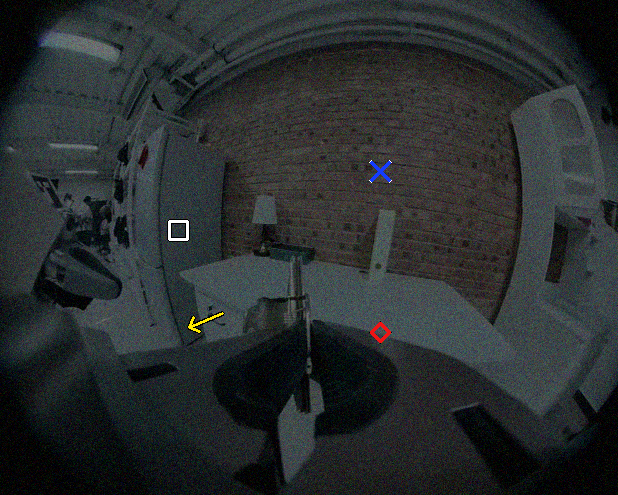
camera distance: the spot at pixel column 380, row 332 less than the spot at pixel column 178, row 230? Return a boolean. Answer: True
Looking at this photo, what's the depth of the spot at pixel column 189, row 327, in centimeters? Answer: Approx. 89.6 cm.
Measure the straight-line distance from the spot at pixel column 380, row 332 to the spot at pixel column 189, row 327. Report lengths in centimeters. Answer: Approx. 129.4 cm.
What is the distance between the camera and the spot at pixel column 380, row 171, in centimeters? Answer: Approx. 75.4 cm.
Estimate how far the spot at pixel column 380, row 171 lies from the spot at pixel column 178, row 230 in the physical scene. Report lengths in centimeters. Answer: Approx. 129.5 cm.
